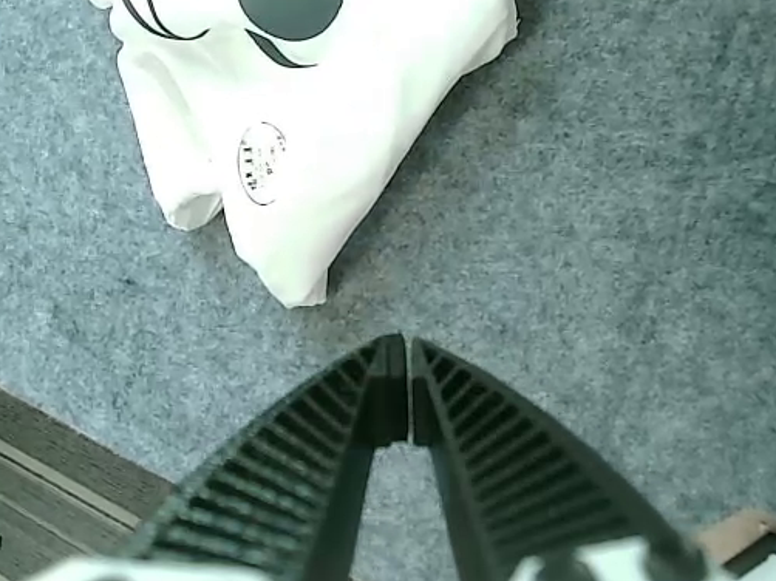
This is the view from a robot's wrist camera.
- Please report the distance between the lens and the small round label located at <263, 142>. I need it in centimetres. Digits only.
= 22.0
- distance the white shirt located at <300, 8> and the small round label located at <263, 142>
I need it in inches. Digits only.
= 1.7
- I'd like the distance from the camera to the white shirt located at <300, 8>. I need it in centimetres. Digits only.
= 21.2
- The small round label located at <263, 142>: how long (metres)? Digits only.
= 0.025
